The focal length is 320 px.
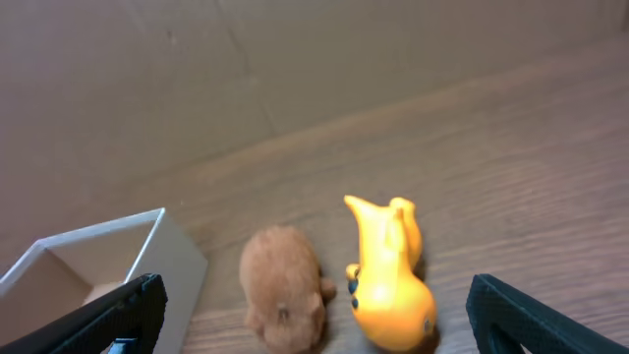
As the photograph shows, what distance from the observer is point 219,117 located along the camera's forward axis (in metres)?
0.619

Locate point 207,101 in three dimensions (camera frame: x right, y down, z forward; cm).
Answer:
(-19.6, -13.9, 60.1)

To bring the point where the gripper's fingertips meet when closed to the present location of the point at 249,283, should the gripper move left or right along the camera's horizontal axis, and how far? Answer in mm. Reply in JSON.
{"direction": "left", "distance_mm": 54}

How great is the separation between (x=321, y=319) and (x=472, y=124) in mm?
369

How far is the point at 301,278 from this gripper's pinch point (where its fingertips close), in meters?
0.184

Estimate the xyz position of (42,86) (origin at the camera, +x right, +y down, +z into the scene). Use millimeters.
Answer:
(-481, -160, 564)

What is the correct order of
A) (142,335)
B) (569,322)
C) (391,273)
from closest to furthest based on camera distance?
(569,322), (142,335), (391,273)

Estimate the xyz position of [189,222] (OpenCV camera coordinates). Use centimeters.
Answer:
(-19.5, 7.5, 50.6)

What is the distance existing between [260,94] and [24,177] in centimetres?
54.2

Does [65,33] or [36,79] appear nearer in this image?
[65,33]

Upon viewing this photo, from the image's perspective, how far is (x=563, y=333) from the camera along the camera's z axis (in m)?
0.060

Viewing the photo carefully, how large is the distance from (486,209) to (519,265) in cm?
7.4

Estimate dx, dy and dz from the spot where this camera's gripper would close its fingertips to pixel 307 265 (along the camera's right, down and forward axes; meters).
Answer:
(-0.004, 0.046, 0.192)

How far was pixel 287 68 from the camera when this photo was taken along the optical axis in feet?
1.876

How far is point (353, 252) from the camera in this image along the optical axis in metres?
0.360

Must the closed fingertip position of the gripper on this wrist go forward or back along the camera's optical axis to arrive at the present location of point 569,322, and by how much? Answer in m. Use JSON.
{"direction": "back", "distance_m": 0.030}

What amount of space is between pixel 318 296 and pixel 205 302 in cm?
16.6

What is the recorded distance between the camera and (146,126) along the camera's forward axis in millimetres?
621

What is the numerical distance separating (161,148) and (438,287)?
0.577 metres

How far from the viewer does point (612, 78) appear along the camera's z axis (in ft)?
1.513

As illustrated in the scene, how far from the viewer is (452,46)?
564 millimetres

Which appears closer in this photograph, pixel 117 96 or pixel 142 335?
pixel 142 335

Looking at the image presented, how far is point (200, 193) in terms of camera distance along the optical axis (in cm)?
56.7

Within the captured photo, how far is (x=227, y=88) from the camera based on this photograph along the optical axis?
1.929ft

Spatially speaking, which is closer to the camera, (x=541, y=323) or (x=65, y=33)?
(x=541, y=323)

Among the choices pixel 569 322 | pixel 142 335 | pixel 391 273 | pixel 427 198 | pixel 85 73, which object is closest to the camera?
pixel 569 322

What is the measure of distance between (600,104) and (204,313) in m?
0.570
